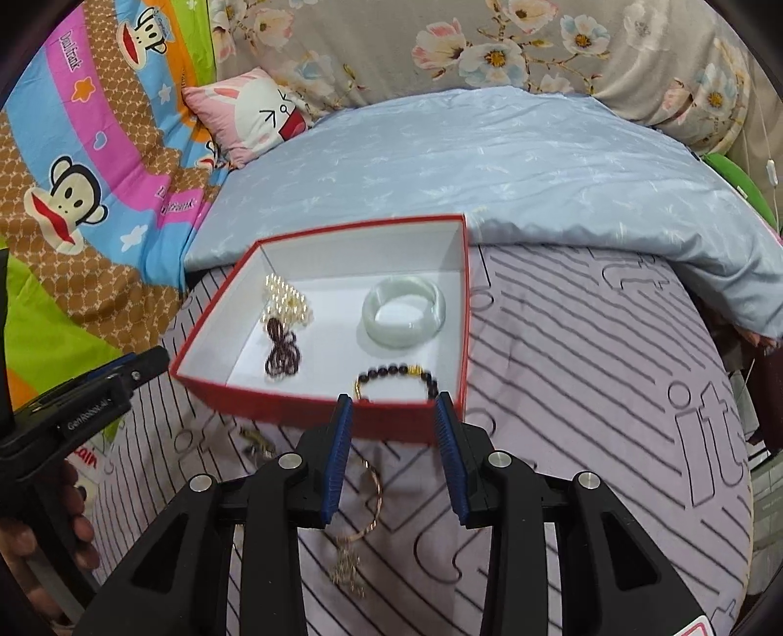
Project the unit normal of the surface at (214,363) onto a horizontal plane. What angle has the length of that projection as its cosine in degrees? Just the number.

1

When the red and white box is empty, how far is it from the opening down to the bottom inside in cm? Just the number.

6

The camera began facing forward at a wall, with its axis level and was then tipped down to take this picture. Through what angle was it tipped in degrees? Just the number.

47

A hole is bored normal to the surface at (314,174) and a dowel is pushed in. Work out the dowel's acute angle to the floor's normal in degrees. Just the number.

2

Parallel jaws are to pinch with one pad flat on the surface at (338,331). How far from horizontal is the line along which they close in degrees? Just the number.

88

